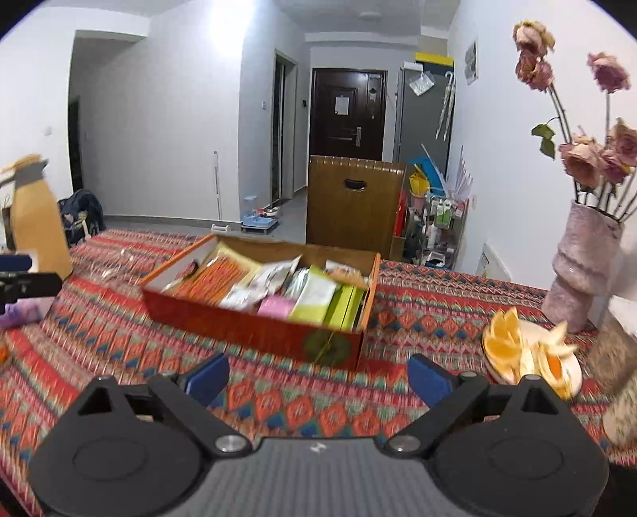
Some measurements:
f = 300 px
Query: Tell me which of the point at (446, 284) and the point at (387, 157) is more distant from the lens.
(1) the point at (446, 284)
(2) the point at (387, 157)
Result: 2
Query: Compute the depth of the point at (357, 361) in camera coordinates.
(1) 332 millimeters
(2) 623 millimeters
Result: 1
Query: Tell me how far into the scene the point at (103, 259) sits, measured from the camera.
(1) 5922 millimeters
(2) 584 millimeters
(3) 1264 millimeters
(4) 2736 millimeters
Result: 2
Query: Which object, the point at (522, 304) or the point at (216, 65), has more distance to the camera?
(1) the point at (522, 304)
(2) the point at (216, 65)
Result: 2
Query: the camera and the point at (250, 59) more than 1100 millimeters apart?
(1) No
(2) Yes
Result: 2
